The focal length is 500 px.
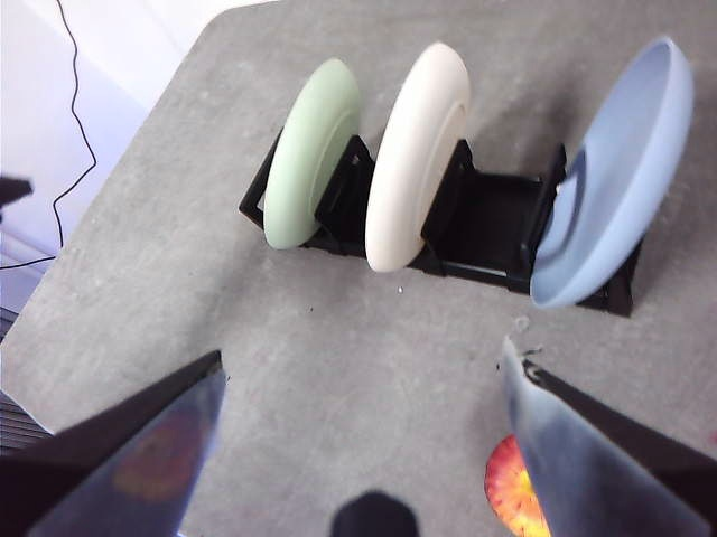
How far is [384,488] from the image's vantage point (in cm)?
43.4

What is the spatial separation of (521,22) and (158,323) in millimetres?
595

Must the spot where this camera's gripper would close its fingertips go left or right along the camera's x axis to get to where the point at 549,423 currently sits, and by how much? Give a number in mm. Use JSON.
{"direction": "right", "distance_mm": 38}

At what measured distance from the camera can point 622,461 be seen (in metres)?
0.08

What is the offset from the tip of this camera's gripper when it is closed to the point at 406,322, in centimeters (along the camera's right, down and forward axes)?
(3.8, 3.0, 36.6)

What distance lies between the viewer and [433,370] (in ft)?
1.52

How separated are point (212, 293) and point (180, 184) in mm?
241

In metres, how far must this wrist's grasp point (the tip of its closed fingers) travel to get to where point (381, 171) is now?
0.24

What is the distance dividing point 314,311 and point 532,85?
1.149ft

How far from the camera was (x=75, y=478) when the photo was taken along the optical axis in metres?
0.07

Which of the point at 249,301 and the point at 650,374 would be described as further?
the point at 249,301

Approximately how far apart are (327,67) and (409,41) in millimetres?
297

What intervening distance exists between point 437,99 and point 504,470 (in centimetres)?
26.4

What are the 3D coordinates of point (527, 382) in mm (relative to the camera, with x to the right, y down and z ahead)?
(36, 26, 115)

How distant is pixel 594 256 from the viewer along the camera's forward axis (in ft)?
0.97

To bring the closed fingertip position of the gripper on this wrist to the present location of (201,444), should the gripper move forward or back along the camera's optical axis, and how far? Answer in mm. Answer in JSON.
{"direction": "back", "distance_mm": 20}

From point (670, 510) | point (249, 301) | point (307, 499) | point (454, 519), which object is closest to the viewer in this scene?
point (670, 510)

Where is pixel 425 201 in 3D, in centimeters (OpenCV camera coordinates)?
(4.8, -5.4, 41.9)

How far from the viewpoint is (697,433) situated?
0.35 meters

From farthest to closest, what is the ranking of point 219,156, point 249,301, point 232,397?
1. point 219,156
2. point 249,301
3. point 232,397

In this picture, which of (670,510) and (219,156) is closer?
(670,510)

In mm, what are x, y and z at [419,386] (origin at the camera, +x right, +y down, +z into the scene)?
(48, 110, 463)

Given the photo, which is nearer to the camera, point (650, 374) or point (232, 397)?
point (650, 374)

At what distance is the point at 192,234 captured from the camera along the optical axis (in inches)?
28.36

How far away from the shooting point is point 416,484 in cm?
42.5

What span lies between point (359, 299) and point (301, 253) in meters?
0.11

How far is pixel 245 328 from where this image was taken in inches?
23.33
